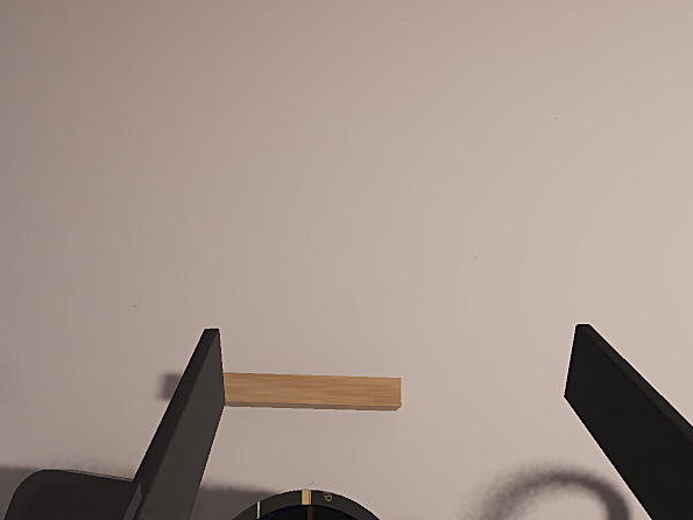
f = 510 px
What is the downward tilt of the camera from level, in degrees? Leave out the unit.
67
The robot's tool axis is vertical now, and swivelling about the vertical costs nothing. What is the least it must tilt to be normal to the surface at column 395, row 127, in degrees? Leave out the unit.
0
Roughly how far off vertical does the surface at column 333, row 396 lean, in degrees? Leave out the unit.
90
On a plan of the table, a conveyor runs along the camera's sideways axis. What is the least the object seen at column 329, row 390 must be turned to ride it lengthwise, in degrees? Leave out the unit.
1
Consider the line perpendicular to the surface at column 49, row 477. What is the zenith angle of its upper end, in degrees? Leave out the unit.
0
